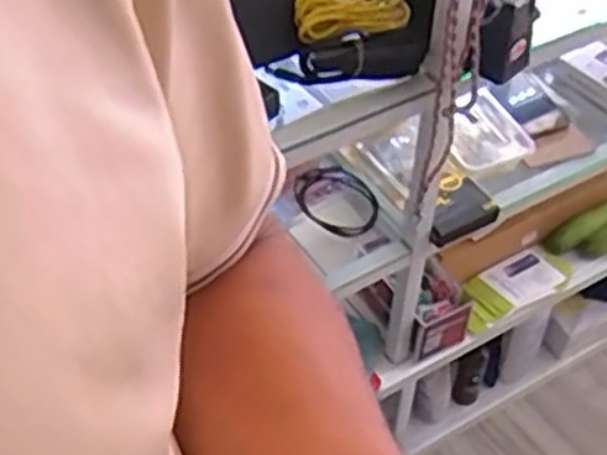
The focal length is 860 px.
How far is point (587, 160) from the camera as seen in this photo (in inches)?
49.48

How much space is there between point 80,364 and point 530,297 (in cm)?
124.0

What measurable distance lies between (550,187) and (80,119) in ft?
3.768

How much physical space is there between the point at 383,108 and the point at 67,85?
0.801 m

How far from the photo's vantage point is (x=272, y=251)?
0.363 m

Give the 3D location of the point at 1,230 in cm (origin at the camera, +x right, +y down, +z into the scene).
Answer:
(-5.9, 0.1, 17.2)

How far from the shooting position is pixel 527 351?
5.118 ft

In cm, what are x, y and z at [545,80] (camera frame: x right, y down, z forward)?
(36.5, -21.5, 133.8)

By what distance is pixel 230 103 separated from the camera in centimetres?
31.5

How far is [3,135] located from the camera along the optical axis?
0.582 ft

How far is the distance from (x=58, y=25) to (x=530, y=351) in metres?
1.475

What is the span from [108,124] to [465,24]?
2.265 ft

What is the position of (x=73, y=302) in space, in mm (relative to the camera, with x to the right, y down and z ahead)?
(-48, 16, 182)

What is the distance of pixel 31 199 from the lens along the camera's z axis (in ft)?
0.590

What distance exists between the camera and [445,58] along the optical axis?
88.5 cm

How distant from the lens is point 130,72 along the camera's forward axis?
0.702 feet

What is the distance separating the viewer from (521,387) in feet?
5.168
